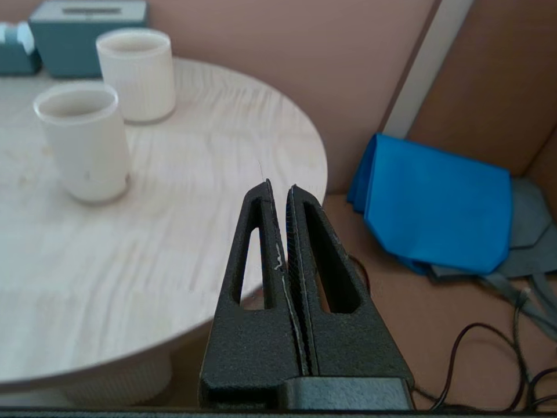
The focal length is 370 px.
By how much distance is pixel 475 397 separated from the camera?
22.76 inches

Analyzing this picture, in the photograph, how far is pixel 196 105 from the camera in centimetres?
55.6

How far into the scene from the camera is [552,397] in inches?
23.18

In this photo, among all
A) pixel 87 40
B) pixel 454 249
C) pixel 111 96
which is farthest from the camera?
pixel 454 249

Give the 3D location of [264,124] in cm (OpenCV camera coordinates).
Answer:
(-2.0, -11.9, 52.7)

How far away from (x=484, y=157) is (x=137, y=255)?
78.7cm

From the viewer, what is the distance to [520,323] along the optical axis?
2.252 ft

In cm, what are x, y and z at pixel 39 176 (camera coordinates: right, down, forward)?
(-27.1, -3.7, 40.3)

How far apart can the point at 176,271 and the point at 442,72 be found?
0.674m

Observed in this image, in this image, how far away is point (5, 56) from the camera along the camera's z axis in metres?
0.557

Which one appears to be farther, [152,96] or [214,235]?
[152,96]

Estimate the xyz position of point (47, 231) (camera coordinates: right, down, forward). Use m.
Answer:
(-0.223, 0.022, 0.344)

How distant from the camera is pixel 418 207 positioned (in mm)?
743

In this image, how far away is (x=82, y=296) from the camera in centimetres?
29.5

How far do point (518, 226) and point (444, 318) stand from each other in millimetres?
269

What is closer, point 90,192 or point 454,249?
point 90,192

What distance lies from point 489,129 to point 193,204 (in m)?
0.681

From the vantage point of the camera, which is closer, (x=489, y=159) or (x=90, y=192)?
(x=90, y=192)

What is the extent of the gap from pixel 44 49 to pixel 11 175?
26.2 cm

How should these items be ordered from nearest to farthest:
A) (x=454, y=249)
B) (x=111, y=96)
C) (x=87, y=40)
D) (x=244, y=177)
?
1. (x=111, y=96)
2. (x=244, y=177)
3. (x=87, y=40)
4. (x=454, y=249)

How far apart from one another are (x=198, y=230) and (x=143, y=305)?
0.092 meters

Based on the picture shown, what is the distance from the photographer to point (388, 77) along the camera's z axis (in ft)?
2.597

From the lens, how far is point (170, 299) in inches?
11.81
